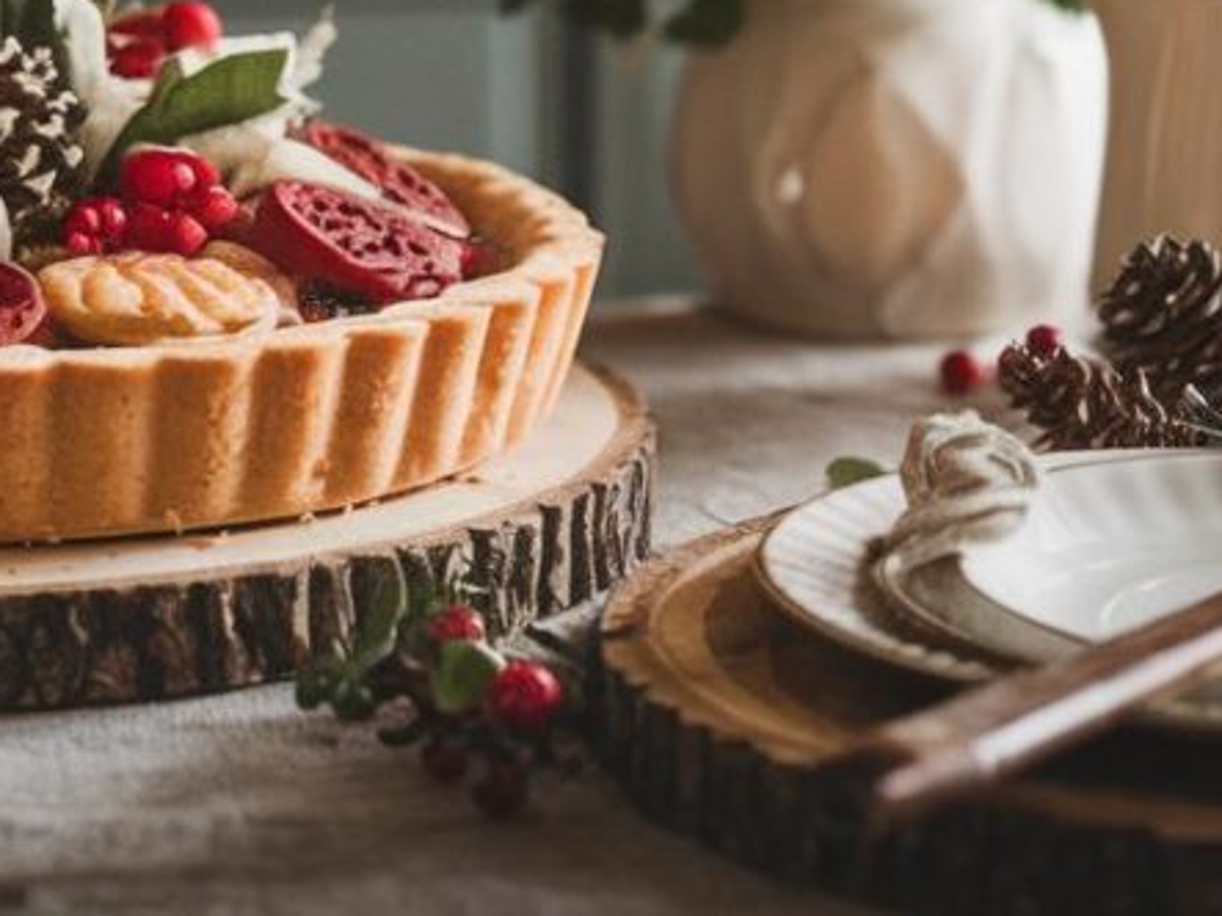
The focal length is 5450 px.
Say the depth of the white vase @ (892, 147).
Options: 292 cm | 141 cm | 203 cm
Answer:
141 cm
